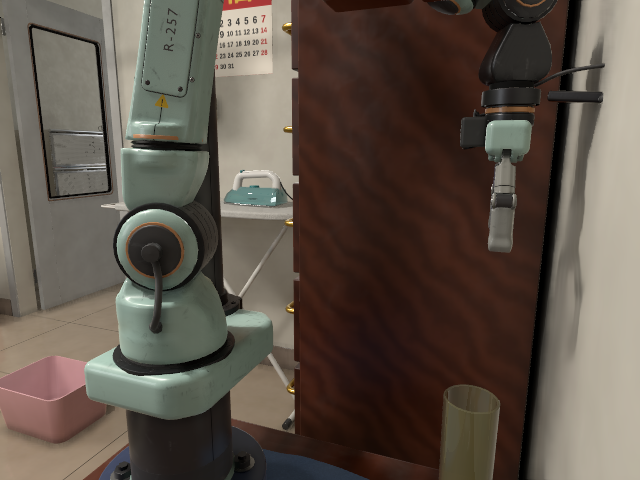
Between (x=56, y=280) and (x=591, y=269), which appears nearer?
(x=591, y=269)

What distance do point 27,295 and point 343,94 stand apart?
10.584 feet

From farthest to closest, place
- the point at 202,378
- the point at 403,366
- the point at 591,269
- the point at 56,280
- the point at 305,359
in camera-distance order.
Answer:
the point at 56,280 → the point at 305,359 → the point at 403,366 → the point at 202,378 → the point at 591,269

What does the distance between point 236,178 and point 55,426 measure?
1171 millimetres

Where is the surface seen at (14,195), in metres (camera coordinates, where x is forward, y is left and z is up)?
(2.864, 1.988, 0.290)

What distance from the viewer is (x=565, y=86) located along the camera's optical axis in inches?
19.97

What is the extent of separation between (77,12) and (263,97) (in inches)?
81.39

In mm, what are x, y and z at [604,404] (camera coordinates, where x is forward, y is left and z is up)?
(265, -171, -99)

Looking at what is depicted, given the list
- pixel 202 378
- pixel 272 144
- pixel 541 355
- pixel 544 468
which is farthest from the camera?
pixel 272 144

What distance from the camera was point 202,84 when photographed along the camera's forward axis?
1.225ft

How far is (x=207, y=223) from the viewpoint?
0.411 m

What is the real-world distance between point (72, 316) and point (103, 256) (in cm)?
66.5

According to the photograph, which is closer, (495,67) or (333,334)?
(495,67)

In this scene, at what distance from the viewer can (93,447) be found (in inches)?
65.60

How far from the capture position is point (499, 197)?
0.334m

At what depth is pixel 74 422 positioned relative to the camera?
1716 mm

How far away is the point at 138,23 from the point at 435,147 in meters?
2.225

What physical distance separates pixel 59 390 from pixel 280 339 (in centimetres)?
102.3

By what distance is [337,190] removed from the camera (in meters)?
0.570

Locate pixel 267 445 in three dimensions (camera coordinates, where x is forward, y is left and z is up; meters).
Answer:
(0.569, 0.068, -0.266)

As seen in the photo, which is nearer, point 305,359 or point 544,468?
point 544,468

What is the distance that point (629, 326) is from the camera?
0.232 m

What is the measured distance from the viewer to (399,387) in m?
0.590
